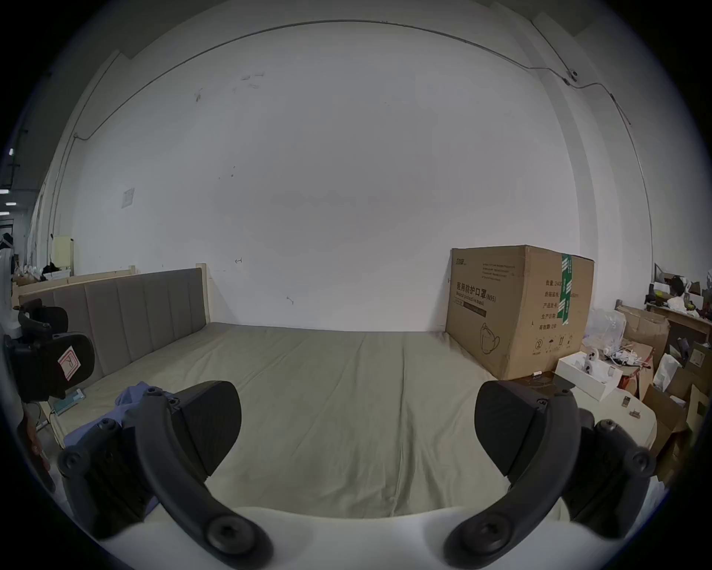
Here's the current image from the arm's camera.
Range to the surface at column 280, row 300? Tell me briefly.
The camera is 1173 millimeters from the surface at column 280, row 300.
Estimate the distance that separates the surface at column 294, row 334 and the surface at column 289, row 268. Tell me briefly.
Around 373 millimeters, point to point.
Checking: how far is the surface at column 507, row 255 from my camera right now? Tell me briefly.
Somewhere near 651 millimeters.
Length of the straight line joining the surface at column 410, row 319 and the surface at column 280, row 300? Tell me briefly.
It's about 762 millimeters.
Can you measure the surface at column 200, row 293 to the surface at column 507, row 255? Tell me briefly.
Somewhere around 1582 millimeters.
Work out how far the surface at column 289, row 268 is from the camera's viewpoint. Tell me briefly.
Close to 1152 millimeters.
How much distance separates the camera from the surface at column 502, row 196? Tell me briefly.
I'd estimate 1068 millimeters.
